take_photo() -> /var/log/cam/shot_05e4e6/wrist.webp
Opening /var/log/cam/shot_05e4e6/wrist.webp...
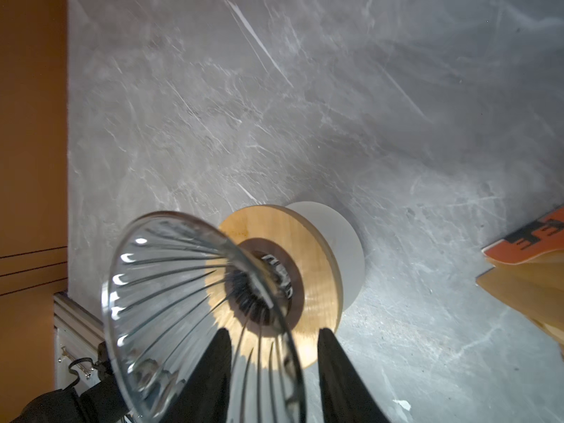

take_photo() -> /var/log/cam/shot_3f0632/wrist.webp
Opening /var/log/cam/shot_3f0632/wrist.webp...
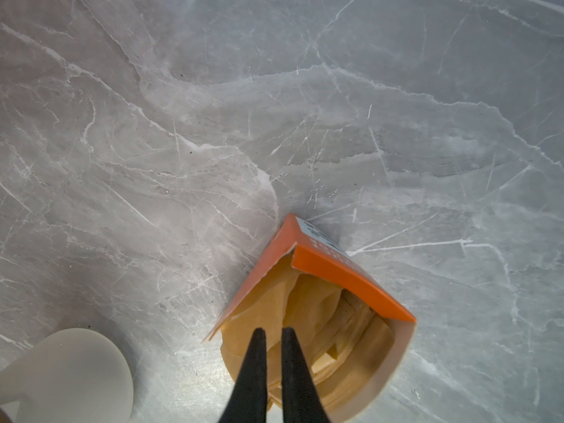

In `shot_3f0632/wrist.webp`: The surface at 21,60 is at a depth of 228 millimetres.
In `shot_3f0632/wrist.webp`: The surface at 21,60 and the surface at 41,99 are 45 millimetres apart.
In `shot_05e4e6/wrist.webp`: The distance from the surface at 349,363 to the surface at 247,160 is 226 millimetres.
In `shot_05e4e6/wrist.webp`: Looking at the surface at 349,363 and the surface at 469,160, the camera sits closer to the surface at 349,363.
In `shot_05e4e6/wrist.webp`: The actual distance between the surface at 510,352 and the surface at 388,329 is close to 80 millimetres.
